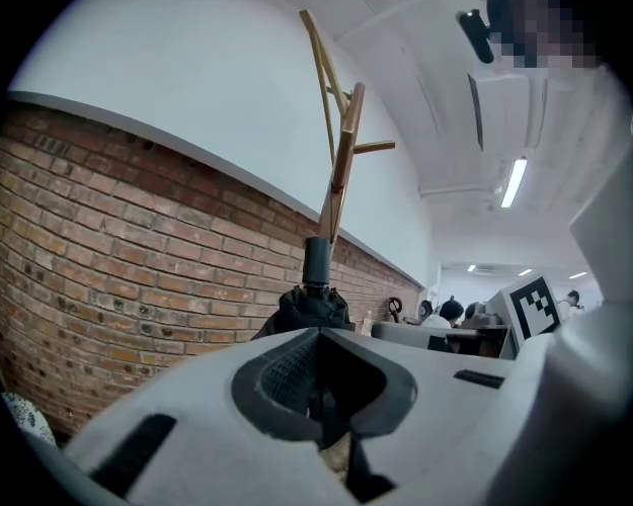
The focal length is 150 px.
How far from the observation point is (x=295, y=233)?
2.351 feet

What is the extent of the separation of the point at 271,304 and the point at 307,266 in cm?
54.2

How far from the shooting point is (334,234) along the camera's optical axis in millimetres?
222

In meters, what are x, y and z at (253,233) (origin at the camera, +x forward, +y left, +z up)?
(0.579, 0.249, 0.079)

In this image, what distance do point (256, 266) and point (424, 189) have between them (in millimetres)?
2781

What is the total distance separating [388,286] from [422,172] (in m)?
2.01

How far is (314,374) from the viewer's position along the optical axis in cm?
9.3

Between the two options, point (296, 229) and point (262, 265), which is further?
point (296, 229)

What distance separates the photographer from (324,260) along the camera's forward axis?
18.1cm

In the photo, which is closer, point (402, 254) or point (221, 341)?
point (221, 341)

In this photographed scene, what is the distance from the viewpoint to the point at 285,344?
0.08m

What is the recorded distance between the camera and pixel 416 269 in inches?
81.19

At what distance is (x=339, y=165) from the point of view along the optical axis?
197mm

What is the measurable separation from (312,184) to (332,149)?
0.33m

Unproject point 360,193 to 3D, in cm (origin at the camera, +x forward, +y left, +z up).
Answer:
(85.6, -25.8, 35.4)

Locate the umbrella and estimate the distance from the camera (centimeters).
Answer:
[307,306], 16.1 centimeters

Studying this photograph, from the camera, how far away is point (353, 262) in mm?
1073

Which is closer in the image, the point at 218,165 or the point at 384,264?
the point at 218,165
